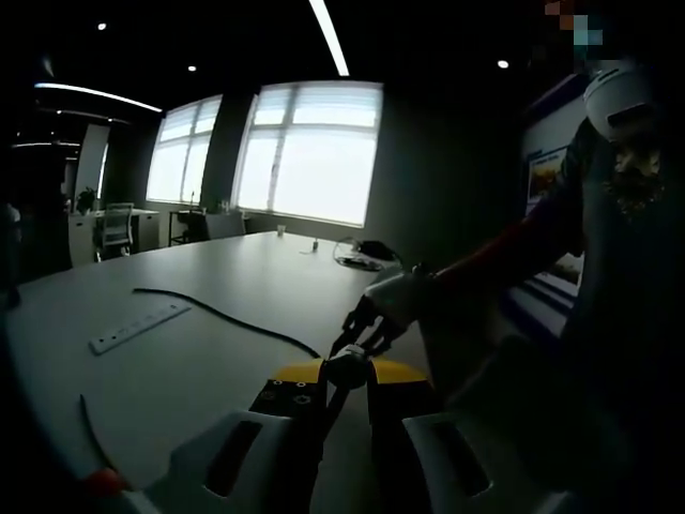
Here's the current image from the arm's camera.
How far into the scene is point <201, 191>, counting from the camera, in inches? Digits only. 116.7
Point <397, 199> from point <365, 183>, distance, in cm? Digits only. 41.0
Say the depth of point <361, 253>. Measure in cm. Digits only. 165.0
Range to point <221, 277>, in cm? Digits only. 70.6
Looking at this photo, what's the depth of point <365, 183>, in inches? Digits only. 94.7
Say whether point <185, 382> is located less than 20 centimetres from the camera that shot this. nope
